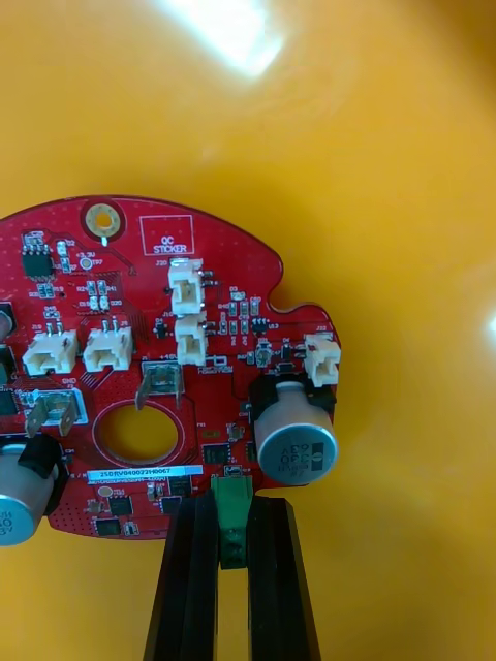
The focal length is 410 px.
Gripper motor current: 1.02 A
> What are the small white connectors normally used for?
Plugging in wires or cables
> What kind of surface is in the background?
It is a smooth, shiny yellow-orange surface.
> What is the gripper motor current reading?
1.02 A
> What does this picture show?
A red circuit board with white connectors and silver cylindrical capacitors lies on a shiny yellow-orange surface, with the gripper's dark fingers and a green piece between them at the bottom edge.
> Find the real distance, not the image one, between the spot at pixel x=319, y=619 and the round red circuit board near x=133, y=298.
about 12.0 cm
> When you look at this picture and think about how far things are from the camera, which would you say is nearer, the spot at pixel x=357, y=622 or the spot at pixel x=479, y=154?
the spot at pixel x=479, y=154
